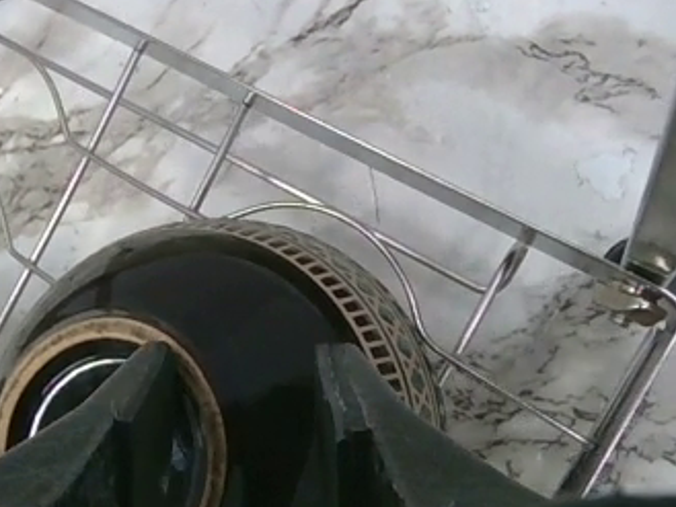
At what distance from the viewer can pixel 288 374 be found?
0.500 ft

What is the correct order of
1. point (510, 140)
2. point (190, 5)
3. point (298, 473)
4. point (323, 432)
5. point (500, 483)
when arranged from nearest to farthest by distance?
point (500, 483)
point (323, 432)
point (298, 473)
point (510, 140)
point (190, 5)

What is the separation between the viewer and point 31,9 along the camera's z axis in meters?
0.304

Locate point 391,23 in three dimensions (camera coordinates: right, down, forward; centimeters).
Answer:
(1.7, -7.4, 26.4)

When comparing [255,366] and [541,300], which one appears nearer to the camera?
[255,366]

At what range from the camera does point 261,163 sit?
27.0 cm

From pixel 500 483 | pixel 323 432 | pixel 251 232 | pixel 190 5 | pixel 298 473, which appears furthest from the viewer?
pixel 190 5

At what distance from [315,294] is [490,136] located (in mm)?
112

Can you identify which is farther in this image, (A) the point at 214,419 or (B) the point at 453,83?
(B) the point at 453,83

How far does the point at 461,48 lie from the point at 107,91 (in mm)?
127

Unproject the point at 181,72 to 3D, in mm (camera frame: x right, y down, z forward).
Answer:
(-55, -64, 282)

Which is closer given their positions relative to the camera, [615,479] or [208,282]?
[208,282]

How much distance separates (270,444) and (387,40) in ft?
0.518

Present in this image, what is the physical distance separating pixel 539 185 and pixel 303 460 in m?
0.130

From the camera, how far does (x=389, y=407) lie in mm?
108

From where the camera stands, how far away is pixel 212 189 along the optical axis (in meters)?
0.273

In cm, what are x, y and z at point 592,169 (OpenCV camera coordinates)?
(7.4, -2.5, 24.1)

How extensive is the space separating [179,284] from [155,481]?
5.0 cm

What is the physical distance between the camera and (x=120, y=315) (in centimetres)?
15.6

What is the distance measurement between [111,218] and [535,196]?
143 mm

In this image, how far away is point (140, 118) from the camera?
0.284 m

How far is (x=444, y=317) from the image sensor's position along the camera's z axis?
24.7 centimetres

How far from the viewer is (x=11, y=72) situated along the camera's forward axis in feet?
0.993
